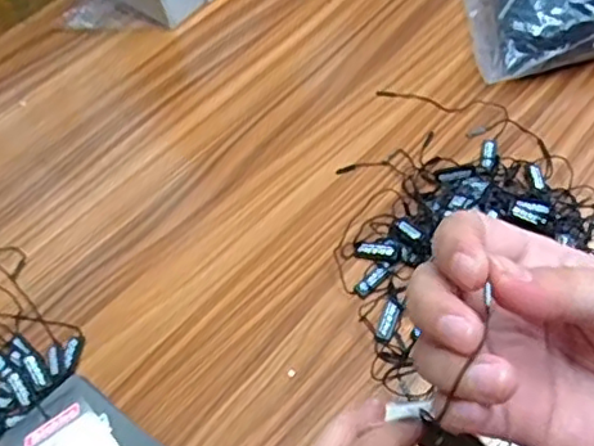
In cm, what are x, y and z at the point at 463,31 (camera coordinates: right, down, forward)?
(12.6, -14.5, 53.2)

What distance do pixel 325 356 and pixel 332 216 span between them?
0.096 meters

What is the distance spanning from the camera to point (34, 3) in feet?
2.111

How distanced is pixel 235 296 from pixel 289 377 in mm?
63

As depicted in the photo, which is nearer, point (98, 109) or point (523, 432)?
point (523, 432)

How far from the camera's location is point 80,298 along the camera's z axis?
1.527 ft

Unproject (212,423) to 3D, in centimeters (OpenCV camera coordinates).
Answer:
(-4.6, 11.2, 40.3)

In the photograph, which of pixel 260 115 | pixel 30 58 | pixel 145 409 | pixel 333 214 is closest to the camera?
pixel 145 409

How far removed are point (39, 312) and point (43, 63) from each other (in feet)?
0.738

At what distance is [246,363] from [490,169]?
0.200m

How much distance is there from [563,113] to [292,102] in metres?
0.196

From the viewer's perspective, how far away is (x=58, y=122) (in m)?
0.556

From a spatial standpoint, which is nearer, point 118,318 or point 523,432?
point 523,432

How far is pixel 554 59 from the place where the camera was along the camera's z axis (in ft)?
1.576

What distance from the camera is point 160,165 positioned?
519mm

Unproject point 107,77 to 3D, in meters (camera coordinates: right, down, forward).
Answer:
(-0.144, -0.111, 0.574)

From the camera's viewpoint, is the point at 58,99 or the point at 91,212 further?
the point at 58,99

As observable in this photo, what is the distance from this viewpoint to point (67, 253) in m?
0.486

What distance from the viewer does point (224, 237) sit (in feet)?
1.551

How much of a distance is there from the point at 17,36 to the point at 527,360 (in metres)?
0.528

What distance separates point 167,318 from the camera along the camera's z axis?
1.451ft

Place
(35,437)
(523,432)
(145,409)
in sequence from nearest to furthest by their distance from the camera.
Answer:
(523,432)
(35,437)
(145,409)

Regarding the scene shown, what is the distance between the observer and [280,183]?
492mm
